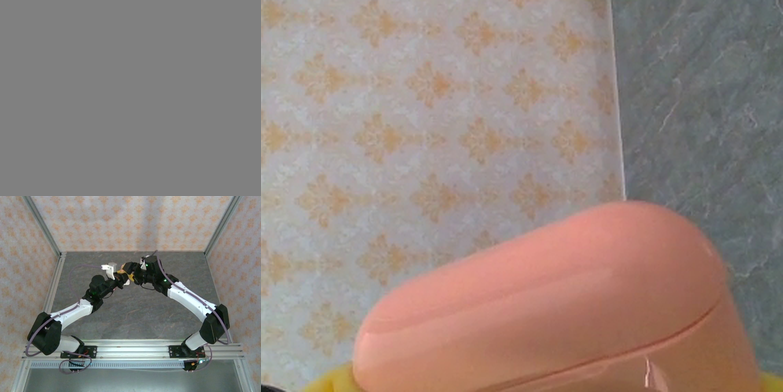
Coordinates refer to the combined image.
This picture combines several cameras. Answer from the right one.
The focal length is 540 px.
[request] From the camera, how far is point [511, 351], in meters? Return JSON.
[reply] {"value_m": 0.075}
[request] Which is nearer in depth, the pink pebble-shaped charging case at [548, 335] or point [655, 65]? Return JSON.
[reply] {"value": "pink pebble-shaped charging case at [548, 335]"}
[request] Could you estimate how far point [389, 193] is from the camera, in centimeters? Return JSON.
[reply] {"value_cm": 65.6}
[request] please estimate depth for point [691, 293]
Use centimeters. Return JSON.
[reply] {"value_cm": 7.2}
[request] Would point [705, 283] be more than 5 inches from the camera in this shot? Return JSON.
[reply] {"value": false}
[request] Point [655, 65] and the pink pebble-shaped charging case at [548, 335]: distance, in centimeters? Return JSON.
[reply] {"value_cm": 55.0}
